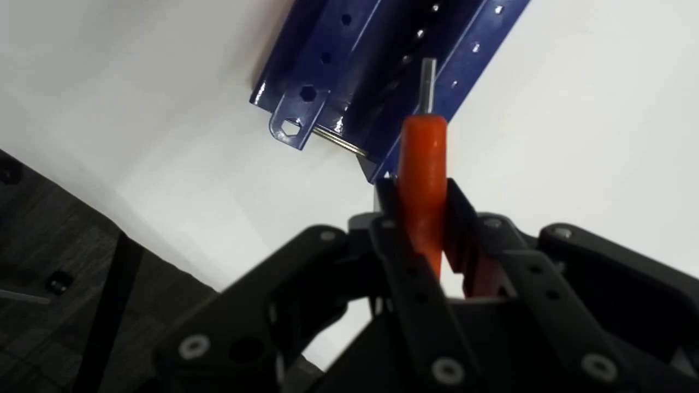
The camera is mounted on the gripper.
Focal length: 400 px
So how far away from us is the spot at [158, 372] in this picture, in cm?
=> I'd estimate 7cm.
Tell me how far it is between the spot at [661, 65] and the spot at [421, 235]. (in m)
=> 0.29m
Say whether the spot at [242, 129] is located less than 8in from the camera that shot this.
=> no
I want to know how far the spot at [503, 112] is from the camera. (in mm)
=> Approximately 313mm.
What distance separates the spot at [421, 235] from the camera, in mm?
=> The camera is 146mm from the spot at [421, 235].
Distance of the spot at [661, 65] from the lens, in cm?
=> About 31cm from the camera.
